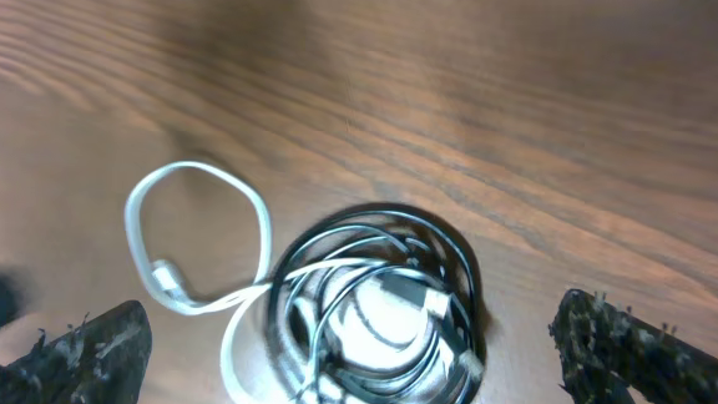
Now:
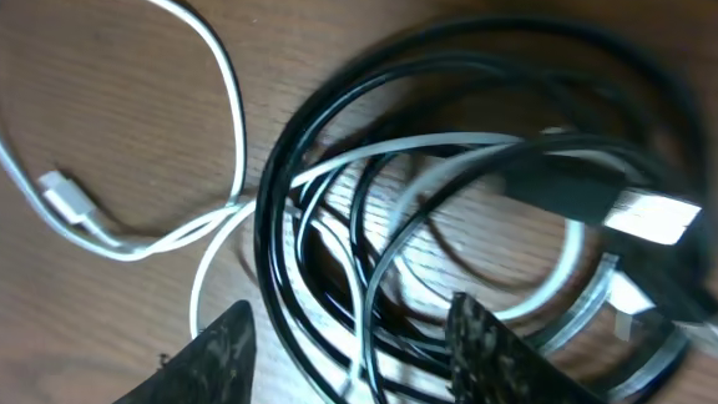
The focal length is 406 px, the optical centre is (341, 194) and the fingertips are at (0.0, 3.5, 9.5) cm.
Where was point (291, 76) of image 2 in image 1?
[294, 224]
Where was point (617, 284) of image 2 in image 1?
[440, 345]
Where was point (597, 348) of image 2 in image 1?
[438, 386]
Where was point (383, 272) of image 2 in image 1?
[324, 324]
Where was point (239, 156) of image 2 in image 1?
[263, 261]
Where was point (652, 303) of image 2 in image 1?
[454, 353]
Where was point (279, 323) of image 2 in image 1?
[273, 357]
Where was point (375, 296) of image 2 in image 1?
[323, 342]
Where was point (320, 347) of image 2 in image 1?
[293, 372]
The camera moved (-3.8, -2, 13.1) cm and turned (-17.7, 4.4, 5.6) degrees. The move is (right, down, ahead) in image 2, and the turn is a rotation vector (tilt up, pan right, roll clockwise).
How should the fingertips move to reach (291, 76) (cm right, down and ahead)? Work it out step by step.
Match in image 1: (294, 224)
Lens distortion: small
With the camera's turn undone = (294, 224) rotated by (17.7, -4.4, -5.6) degrees = (257, 103)
Parallax in x = 257 - 291 = -34 px
Pixels from centre = 257 - 341 = -84 px
Depth = (focal length * move right - pixels from centre * move ahead) / parallax = (406 * (-3.8) - (-84) * 13.1) / (-34) = (-1542.8 - (-1100.4)) / (-34) = -442.4 / (-34) = 13.0 cm
Right of the camera = (x - centre x) * depth / focal length = (291 - 341) * 13.0 / 406 = -1.6 cm
Down from the camera = (y - centre y) * depth / focal length = (76 - 194) * 13.0 / 406 = -3.8 cm
Offset = (right, down, depth) - fingertips = (-1.6, -3.8, 13.0) - (0.0, 3.5, 9.5) = (-1.6, -7.3, 3.5) cm
Would the fingertips close on that exact spot? no
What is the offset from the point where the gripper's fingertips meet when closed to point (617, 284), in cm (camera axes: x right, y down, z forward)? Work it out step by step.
Match in image 1: (440, 345)
Lens distortion: small
With the camera's turn undone = (440, 345) rotated by (17.7, -4.4, -5.6) degrees = (410, 204)
Parallax in x = 410 - 617 = -207 px
Pixels from centre = 410 - 341 = 69 px
Depth = (focal length * move right - pixels from centre * move ahead) / parallax = (406 * (-3.8) - 69 * 13.1) / (-207) = (-1542.8 - 903.9) / (-207) = -2446.7 / (-207) = 11.8 cm
Right of the camera = (x - centre x) * depth / focal length = (617 - 341) * 11.8 / 406 = 8.0 cm
Down from the camera = (y - centre y) * depth / focal length = (284 - 194) * 11.8 / 406 = 2.6 cm
Offset = (right, down, depth) - fingertips = (8.0, 2.6, 11.8) - (0.0, 3.5, 9.5) = (8.0, -0.9, 2.3) cm
Would the fingertips close on that exact spot? no
